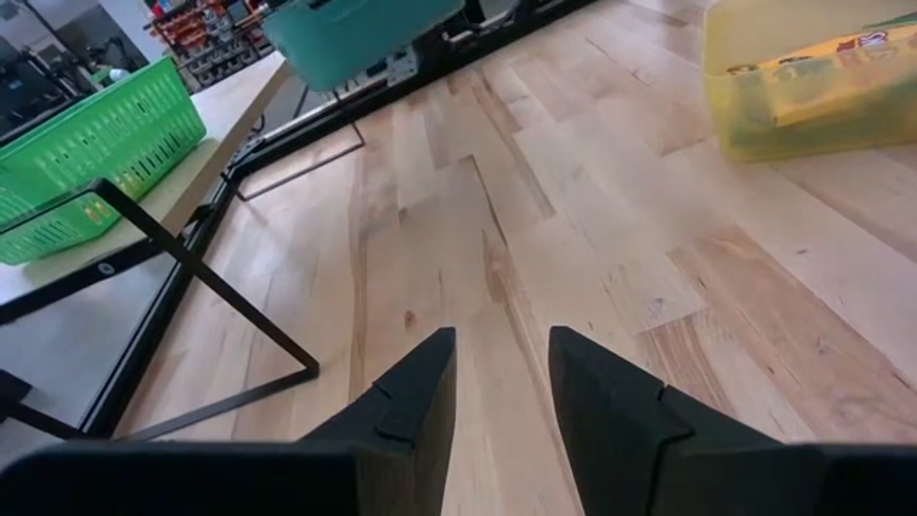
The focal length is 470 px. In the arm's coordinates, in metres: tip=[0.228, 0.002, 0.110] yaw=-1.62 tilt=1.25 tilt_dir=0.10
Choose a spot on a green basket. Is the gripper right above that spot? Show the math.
Green basket: pixel (122, 136)
Going straight down, the gripper lands: below the picture
Error right in the picture: about -0.217 m
Error up in the picture: about 0.194 m
Picture right, in the arm's axes = (cos(yaw), sin(yaw)) = (cos(-1.62), sin(-1.62)) = (-0.049, -0.999)
Picture up, in the arm's axes = (-sin(yaw), cos(yaw)) = (0.999, -0.049)
Move = error right * picture right + error up * picture up = -0.217 * (-0.049, -0.999) + 0.194 * (0.999, -0.049) = (0.204, 0.207) m
New position = tip + move = (0.228, 0.002) + (0.204, 0.207) = (0.432, 0.209) m
Length of the move = sqrt(0.204^2 + 0.207^2) = 0.291 m
Lined up (within 0.02 m)? 0.291 >= 0.02, so no
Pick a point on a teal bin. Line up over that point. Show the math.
Teal bin: pixel (335, 36)
Going straight down, the gripper lands: below the picture
Error right in the picture: about -0.093 m
Error up in the picture: about 0.280 m
Picture right, in the arm's axes = (cos(yaw), sin(yaw)) = (cos(-1.62), sin(-1.62)) = (-0.049, -0.999)
Picture up, in the arm's axes = (-sin(yaw), cos(yaw)) = (0.999, -0.049)
Move = error right * picture right + error up * picture up = -0.093 * (-0.049, -0.999) + 0.280 * (0.999, -0.049) = (0.284, 0.079) m
New position = tip + move = (0.228, 0.002) + (0.284, 0.079) = (0.512, 0.081) m
Length of the move = sqrt(0.284^2 + 0.079^2) = 0.295 m
Lined up to begin with (within 0.02 m)? 0.295 >= 0.02, so no
